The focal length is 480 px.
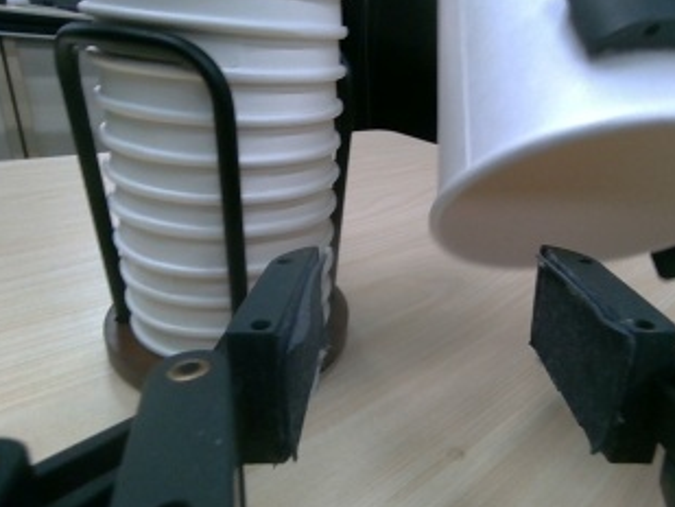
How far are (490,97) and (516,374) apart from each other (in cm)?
14.6

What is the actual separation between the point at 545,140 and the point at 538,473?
126 millimetres

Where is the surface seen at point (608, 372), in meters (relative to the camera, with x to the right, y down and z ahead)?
(0.044, 0.019, 0.072)

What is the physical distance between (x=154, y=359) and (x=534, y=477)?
0.148m

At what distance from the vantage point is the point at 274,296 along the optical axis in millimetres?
86

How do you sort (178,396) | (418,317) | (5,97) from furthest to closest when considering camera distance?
(5,97)
(418,317)
(178,396)

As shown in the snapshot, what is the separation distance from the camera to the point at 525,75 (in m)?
0.098

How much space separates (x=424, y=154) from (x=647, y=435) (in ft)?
1.740

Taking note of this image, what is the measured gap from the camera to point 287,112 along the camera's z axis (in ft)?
0.511

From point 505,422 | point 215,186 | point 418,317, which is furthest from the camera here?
point 418,317

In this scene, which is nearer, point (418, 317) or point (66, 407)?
point (66, 407)

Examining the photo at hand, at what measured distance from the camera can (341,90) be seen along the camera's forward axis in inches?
7.47

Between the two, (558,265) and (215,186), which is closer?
(558,265)

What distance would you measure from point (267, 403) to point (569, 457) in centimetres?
14.3

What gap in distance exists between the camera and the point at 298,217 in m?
0.176

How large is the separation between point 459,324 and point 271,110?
14.9cm

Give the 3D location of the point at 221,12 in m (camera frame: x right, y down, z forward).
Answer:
(-0.032, -0.068, 0.137)

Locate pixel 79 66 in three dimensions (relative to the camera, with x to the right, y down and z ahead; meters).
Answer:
(-0.085, -0.062, 0.166)

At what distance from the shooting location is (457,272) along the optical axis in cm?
29.6

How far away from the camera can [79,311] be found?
0.785ft

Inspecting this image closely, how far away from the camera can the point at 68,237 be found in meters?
0.311

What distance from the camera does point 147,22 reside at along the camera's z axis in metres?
0.139

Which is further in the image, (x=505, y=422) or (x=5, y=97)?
(x=5, y=97)
